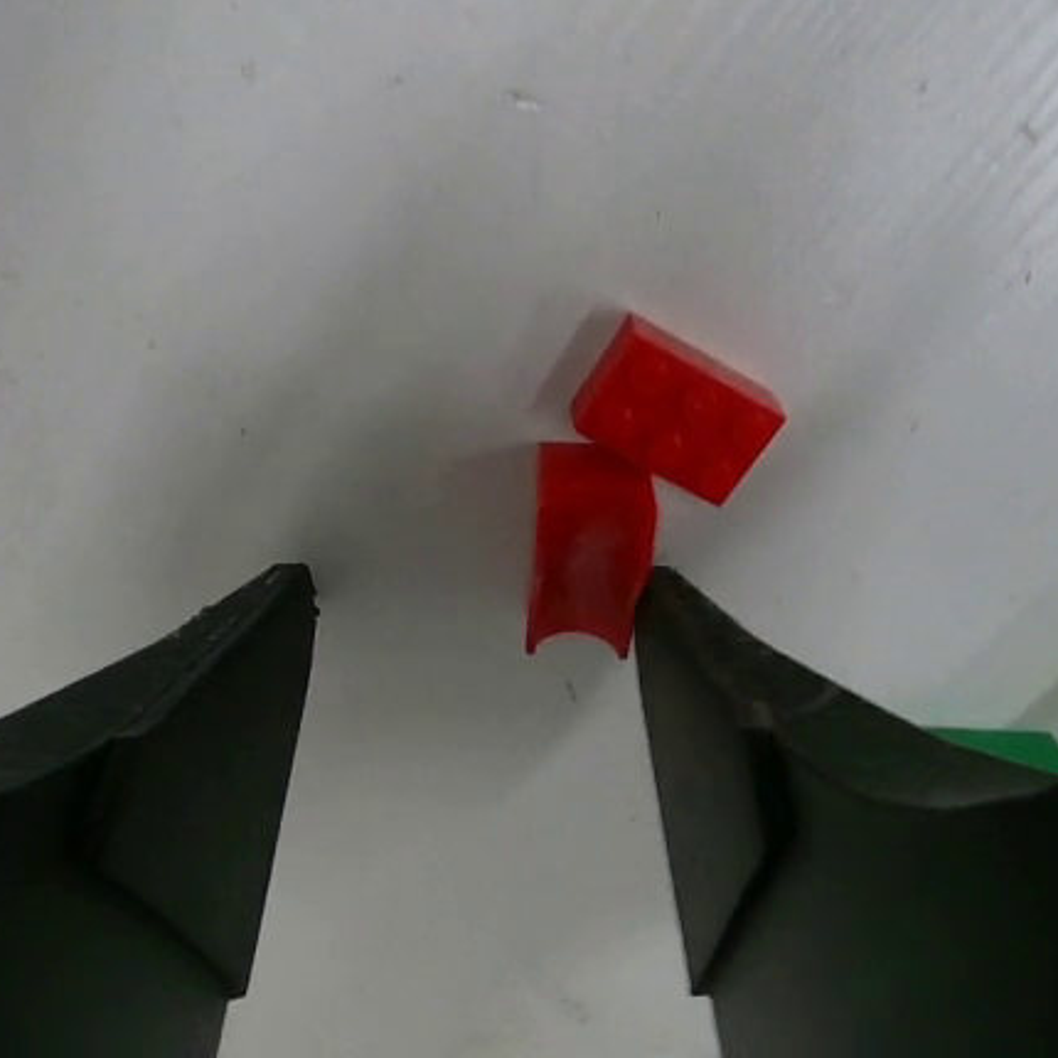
how long the red lego at (670,407) is?
=> 1 in
Does the red lego at (670,407) surpass 1.1 in in width?
[A] Yes
[B] No
=> [B] No
What's the z-distance of the red lego at (670,407) from the camera?
[A] 8 in
[B] 12 in
[C] 5 in
[D] 19 in
=> [C] 5 in
